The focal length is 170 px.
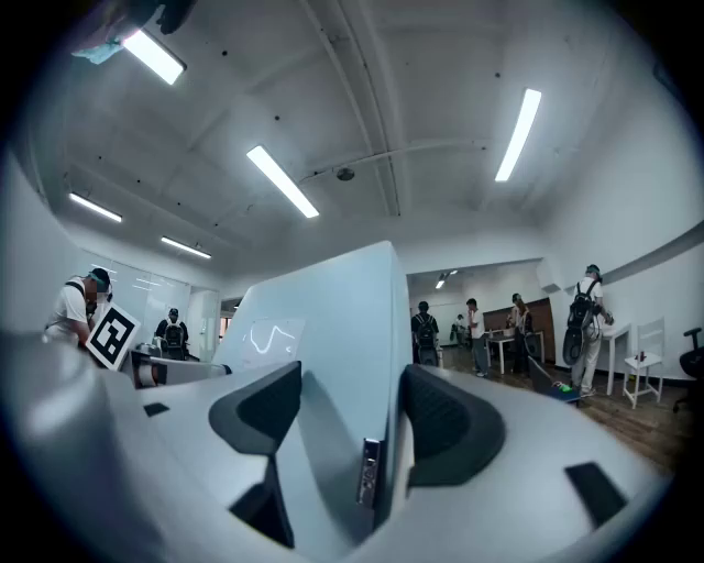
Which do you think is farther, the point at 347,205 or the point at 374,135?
the point at 347,205

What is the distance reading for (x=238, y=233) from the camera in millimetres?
3953

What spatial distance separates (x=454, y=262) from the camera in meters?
2.75

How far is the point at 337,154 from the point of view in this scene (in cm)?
210.3

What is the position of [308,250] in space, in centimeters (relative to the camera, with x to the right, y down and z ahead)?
(-107.9, -75.4, 380.4)

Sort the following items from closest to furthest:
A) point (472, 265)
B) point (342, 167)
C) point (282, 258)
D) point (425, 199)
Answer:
point (342, 167) < point (472, 265) < point (425, 199) < point (282, 258)

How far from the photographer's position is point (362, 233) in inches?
137.14

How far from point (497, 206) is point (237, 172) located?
5.04m

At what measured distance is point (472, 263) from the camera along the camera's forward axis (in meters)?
2.63

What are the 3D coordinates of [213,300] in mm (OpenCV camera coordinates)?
(-4484, 603, 4355)

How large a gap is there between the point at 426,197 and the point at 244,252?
5200mm

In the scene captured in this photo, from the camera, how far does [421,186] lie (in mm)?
2656

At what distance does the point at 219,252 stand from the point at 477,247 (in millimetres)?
7029

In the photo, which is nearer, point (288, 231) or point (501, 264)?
point (501, 264)

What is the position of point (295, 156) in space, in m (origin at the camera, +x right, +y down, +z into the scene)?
(-0.889, -1.898, 2.078)

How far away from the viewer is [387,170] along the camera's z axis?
235.3 cm

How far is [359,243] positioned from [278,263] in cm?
214.2

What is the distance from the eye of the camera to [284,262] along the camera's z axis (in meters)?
3.97

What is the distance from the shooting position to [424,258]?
295.1 cm

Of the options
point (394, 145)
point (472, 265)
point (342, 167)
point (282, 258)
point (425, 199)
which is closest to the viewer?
point (342, 167)

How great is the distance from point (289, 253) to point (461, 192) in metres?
4.07

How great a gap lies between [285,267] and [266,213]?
4.443 feet

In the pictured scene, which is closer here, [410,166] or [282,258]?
[410,166]
